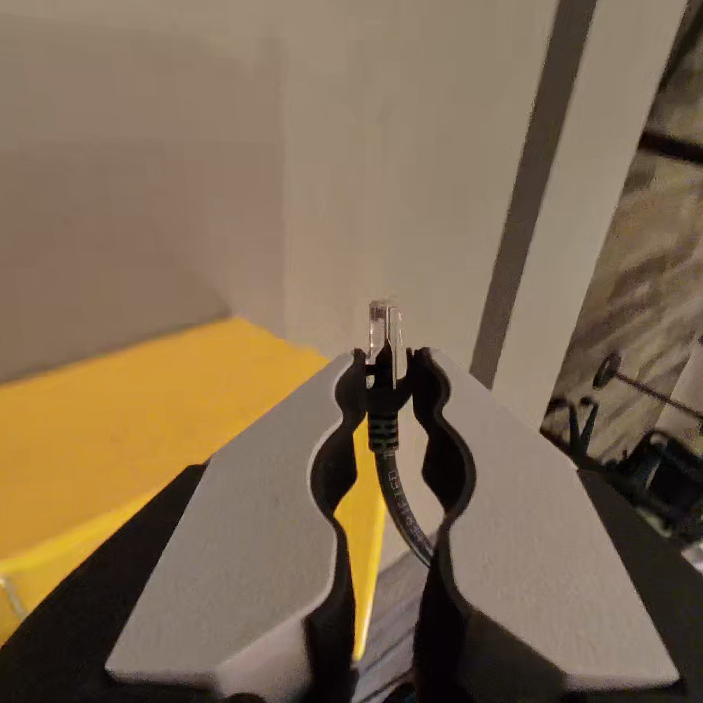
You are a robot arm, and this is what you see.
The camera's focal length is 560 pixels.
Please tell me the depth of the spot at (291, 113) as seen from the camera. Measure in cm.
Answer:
26.5 cm
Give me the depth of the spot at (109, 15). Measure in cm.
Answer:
20.5 cm
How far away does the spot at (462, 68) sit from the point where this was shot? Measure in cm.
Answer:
32.4 cm
